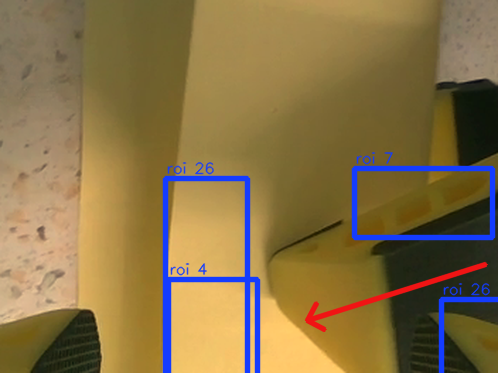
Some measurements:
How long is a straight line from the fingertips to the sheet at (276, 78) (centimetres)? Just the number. 6.0
